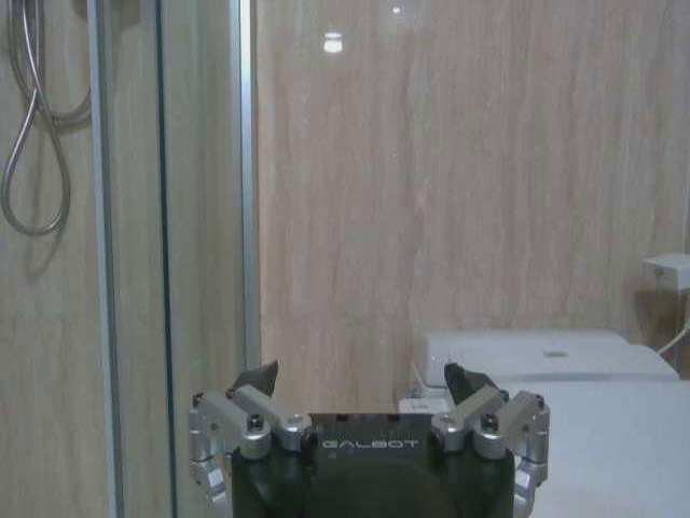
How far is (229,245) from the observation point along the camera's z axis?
742mm

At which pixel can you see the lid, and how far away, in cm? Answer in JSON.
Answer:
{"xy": [615, 442], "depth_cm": 48.3}

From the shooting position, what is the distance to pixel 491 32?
0.817 m

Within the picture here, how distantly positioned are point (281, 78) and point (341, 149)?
18.2 centimetres

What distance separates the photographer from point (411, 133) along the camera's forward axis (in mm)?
824

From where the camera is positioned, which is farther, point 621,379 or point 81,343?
point 81,343

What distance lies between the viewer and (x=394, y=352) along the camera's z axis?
81.9 cm

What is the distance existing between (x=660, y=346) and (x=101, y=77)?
45.81 inches

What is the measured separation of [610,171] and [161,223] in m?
0.961

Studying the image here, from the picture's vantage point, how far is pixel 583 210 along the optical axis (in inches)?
32.91

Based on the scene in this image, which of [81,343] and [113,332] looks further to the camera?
[81,343]

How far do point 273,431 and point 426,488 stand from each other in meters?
0.054

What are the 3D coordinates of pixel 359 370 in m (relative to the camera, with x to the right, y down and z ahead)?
(0.032, 0.187, 0.812)

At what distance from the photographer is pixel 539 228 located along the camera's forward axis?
0.837m

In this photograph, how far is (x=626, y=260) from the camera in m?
0.832

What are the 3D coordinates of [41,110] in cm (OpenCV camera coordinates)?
(-66.2, -24.9, 76.9)

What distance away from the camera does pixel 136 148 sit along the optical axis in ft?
2.597

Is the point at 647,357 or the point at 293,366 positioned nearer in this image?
the point at 647,357
